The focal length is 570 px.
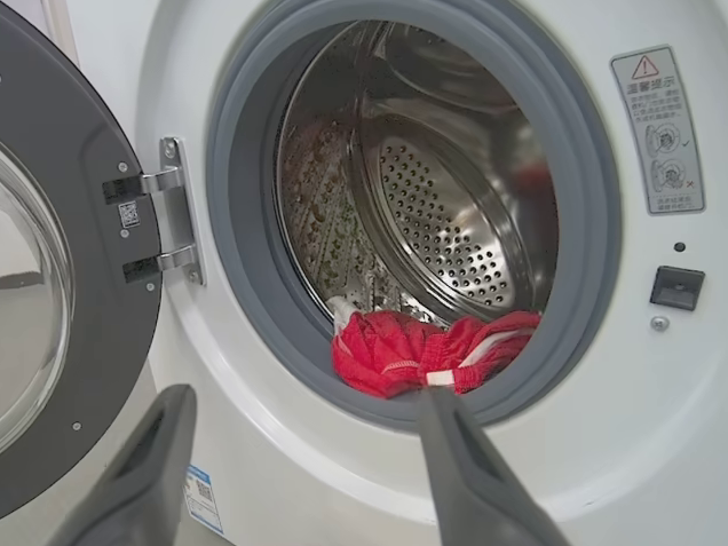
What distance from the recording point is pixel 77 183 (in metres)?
0.42

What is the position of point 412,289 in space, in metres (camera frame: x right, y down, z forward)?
(0.065, 0.022, 0.806)

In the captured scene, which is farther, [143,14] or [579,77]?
[143,14]

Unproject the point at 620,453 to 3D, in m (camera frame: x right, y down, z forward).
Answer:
(0.156, 0.111, 0.359)

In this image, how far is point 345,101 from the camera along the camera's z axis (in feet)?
2.29

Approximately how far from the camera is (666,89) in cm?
28.8

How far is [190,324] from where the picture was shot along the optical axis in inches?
21.68

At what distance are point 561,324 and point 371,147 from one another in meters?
0.46

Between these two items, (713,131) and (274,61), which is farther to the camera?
(274,61)

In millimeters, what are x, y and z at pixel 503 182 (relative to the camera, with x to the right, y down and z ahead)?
(165, -110, 720)

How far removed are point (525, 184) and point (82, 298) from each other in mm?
509

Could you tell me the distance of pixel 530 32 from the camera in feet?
1.02

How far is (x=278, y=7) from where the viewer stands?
379mm

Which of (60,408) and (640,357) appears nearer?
(640,357)

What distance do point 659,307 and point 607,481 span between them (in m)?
0.12

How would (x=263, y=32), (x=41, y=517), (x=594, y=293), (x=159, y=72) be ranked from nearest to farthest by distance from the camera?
1. (x=594, y=293)
2. (x=263, y=32)
3. (x=159, y=72)
4. (x=41, y=517)

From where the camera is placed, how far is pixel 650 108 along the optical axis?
0.29 m

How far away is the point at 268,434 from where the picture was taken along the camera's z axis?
1.755ft

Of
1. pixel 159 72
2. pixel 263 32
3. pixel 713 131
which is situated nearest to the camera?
pixel 713 131

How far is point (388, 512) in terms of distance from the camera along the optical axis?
1.557ft

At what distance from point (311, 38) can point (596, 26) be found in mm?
190

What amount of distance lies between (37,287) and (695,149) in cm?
43.9

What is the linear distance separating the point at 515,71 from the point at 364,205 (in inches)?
18.47
